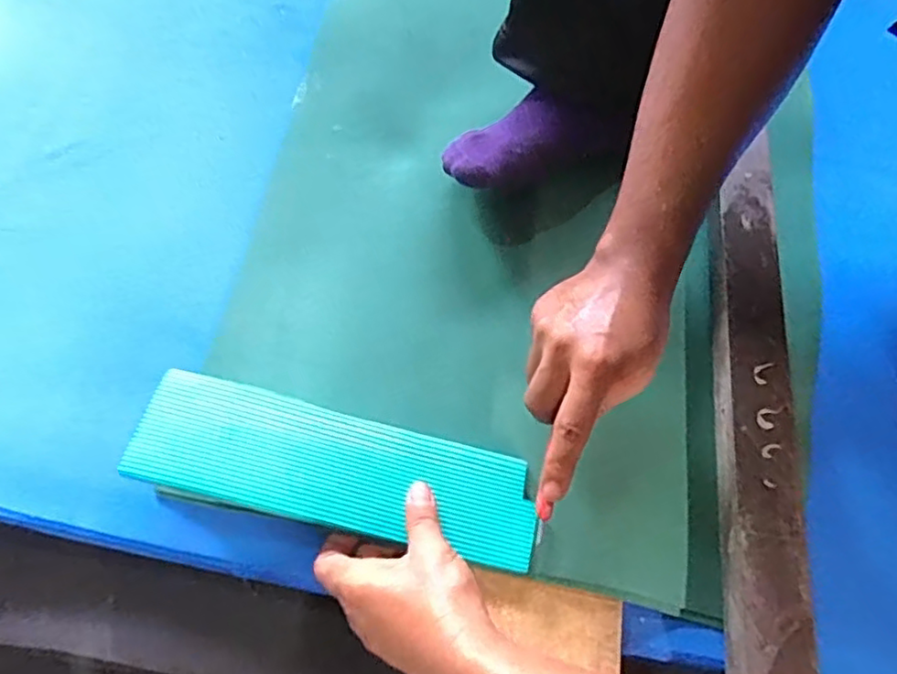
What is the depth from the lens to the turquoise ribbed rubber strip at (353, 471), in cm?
46.9
